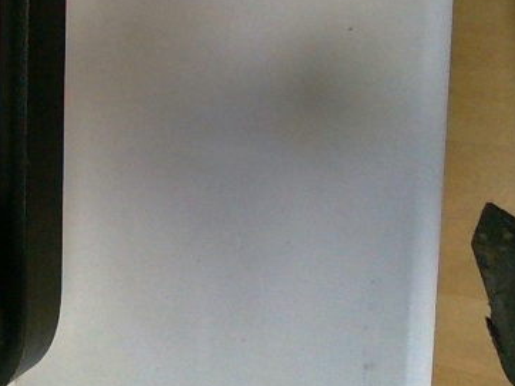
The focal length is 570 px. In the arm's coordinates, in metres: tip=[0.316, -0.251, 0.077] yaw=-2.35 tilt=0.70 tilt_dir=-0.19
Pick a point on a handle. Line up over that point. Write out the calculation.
Handle: at (32, 49)
Where the gripper would land: (341, 179)
Offset right in the image ≈ -0.027 m
Offset up in the image ≈ 0.028 m
Image right, in the arm's axes = (cos(yaw), sin(yaw)) = (cos(-2.35), sin(-2.35)) = (-0.703, -0.711)
Image up, in the arm's axes = (-sin(yaw), cos(yaw)) = (0.711, -0.703)
Move = offset right × image right + offset up × image up = -0.027 × (-0.703, -0.711) + 0.028 × (0.711, -0.703) = (0.039, 0.000) m
Goal = tip + move = (0.316, -0.251) + (0.039, 0.000) = (0.355, -0.251) m
Distance to move = √(0.039² + 0.000²) = 0.039 m
Lined up to begin with (within 0.02 m)? 0.039 ≥ 0.02, so no
